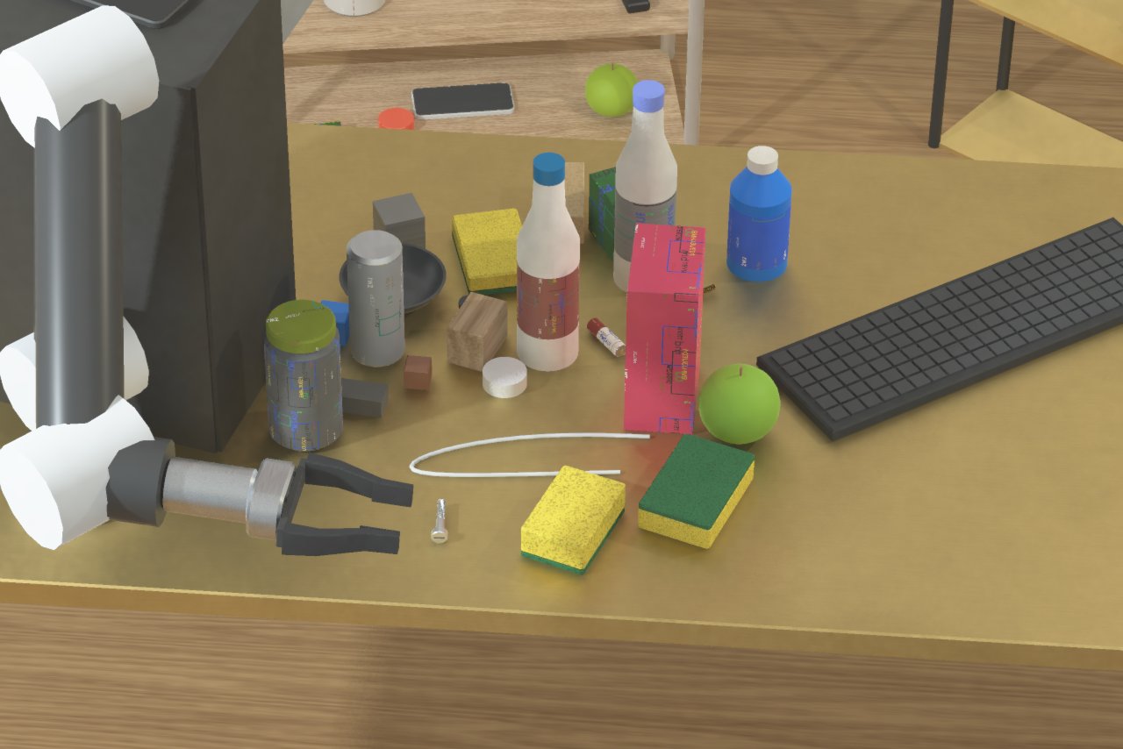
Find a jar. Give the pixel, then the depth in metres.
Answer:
[303,375], 3.323 metres

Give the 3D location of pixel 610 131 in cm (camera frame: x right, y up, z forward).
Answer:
(6.8, 33.9, 503.3)

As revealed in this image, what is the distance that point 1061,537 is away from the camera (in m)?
3.31

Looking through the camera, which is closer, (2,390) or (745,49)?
(2,390)

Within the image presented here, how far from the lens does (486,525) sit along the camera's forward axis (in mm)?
3315

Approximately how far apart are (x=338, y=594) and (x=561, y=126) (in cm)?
188.9

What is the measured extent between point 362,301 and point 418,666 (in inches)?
36.11

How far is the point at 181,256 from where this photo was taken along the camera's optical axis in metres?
3.24

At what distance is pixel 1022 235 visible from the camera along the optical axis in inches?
143.73

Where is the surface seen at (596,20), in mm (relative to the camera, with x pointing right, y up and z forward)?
(47, 476, 4841)

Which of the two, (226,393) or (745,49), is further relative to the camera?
(745,49)

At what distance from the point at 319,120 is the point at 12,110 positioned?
2.05 metres

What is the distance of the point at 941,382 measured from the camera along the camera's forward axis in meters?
3.45

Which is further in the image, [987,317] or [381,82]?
[381,82]

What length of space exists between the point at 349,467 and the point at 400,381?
551mm

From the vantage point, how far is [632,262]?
333.8 centimetres

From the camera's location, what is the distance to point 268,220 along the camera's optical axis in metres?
3.37

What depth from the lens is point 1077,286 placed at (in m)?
3.57

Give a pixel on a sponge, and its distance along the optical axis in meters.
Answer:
(488, 250), 3.585 meters
